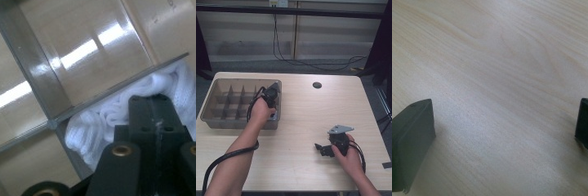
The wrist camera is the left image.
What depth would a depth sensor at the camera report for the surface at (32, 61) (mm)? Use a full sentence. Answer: The camera sees the surface at (32, 61) at a depth of 109 mm.
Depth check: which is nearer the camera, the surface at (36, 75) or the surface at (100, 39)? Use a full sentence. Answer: For the surface at (36, 75) versus the surface at (100, 39), closer to the camera is the surface at (36, 75).
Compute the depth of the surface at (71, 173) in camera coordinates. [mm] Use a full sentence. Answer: The camera sees the surface at (71, 173) at a depth of 144 mm.
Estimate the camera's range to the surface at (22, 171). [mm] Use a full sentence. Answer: Along the camera's viewing axis, the surface at (22, 171) is 145 mm out.
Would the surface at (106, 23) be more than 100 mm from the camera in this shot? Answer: Yes
